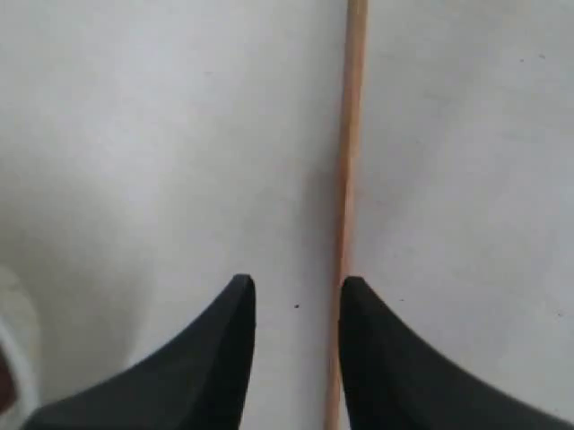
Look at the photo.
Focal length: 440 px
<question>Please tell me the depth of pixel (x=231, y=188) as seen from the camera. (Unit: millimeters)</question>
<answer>178 millimeters</answer>
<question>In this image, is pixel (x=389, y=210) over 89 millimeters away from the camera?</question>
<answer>yes</answer>
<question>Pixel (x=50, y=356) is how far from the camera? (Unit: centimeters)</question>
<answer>18.6 centimeters</answer>
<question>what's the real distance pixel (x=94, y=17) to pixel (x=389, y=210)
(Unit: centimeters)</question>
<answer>13.6 centimeters</answer>
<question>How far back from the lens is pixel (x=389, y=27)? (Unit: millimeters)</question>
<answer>172 millimeters</answer>
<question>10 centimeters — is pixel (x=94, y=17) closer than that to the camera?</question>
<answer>no</answer>
